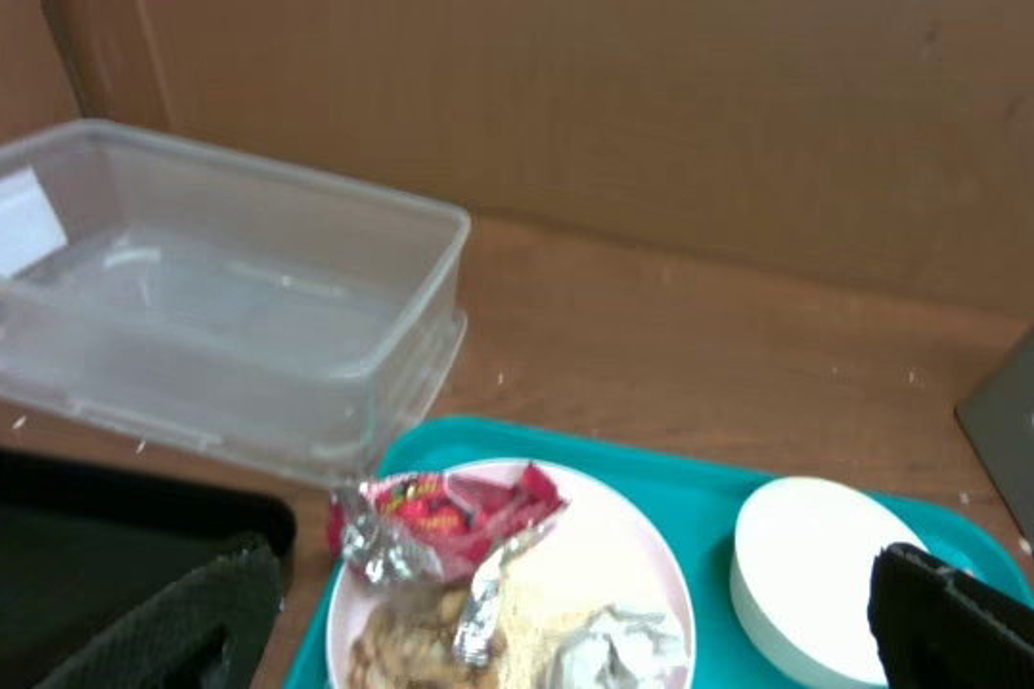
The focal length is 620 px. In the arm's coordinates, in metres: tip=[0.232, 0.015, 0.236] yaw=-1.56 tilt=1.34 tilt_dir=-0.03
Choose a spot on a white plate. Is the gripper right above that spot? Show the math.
White plate: pixel (602, 517)
Spot straight below the gripper: below the image
Error right in the image ~ 0.057 m
Error up in the image ~ 0.171 m
Image right, in the arm's axes = (cos(yaw), sin(yaw)) = (cos(-1.56), sin(-1.56)) = (0.011, -1.000)
Image up, in the arm's axes = (-sin(yaw), cos(yaw)) = (1.000, 0.011)
Move = error right * image right + error up * image up = 0.057 * (0.011, -1.000) + 0.171 * (1.000, 0.011) = (0.172, -0.055) m
New position = tip + move = (0.232, 0.015) + (0.172, -0.055) = (0.404, -0.040) m
Length of the move = sqrt(0.172**2 + (-0.055)**2) = 0.181 m
Lined up (within 0.02 m)? 0.181 >= 0.02, so no
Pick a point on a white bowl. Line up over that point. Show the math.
White bowl: pixel (814, 529)
Spot straight below the gripper: below the image
Error right in the image ~ 0.175 m
Error up in the image ~ 0.157 m
Image right, in the arm's axes = (cos(yaw), sin(yaw)) = (cos(-1.56), sin(-1.56)) = (0.011, -1.000)
Image up, in the arm's axes = (-sin(yaw), cos(yaw)) = (1.000, 0.011)
Move = error right * image right + error up * image up = 0.175 * (0.011, -1.000) + 0.157 * (1.000, 0.011) = (0.159, -0.173) m
New position = tip + move = (0.232, 0.015) + (0.159, -0.173) = (0.391, -0.158) m
Length of the move = sqrt(0.159**2 + (-0.173)**2) = 0.235 m
Lined up to begin with (within 0.02 m)? 0.235 >= 0.02, so no
